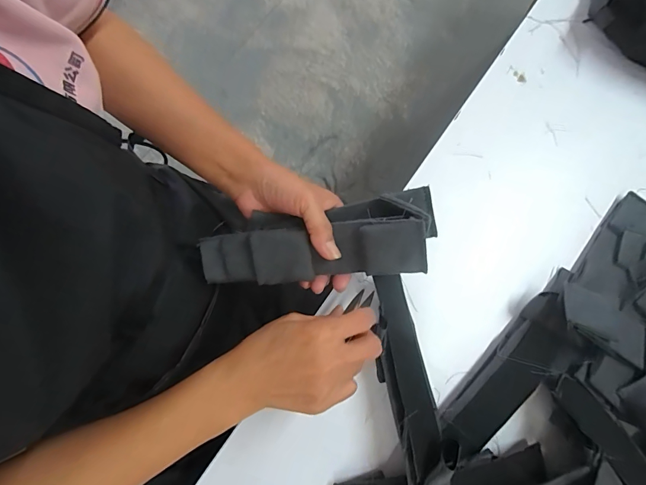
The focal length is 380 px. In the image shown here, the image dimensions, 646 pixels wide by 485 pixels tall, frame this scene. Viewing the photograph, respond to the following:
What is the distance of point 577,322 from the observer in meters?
0.345

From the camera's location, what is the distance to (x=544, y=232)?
1.412 feet

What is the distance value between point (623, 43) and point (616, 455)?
45.0cm

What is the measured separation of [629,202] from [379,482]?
400 millimetres

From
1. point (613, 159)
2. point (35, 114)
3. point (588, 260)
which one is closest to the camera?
point (35, 114)

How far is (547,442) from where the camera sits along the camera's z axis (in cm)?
37.8

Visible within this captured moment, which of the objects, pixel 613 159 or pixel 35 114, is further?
pixel 613 159

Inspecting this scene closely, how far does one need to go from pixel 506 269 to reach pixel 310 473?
29.6cm

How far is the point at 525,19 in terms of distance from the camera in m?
0.508

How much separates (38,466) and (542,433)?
0.425 metres

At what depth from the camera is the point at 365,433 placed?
38.1cm

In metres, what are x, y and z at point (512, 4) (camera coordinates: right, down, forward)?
(0.786, -0.988, 1.598)

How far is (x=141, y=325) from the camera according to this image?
0.347m

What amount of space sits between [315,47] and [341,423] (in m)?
1.408

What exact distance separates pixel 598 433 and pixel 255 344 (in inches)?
11.88

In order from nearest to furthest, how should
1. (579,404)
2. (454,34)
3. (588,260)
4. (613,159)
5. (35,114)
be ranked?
(35,114) < (579,404) < (588,260) < (613,159) < (454,34)

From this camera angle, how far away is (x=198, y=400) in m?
0.281

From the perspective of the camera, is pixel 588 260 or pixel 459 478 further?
pixel 588 260

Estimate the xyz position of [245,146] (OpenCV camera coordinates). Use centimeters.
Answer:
(-6.8, -8.3, 33.4)

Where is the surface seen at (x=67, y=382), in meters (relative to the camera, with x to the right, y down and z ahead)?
(-0.148, 0.081, 0.223)

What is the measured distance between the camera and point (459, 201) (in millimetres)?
449

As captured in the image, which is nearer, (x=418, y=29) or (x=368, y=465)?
(x=368, y=465)

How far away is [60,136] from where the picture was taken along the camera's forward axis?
184mm
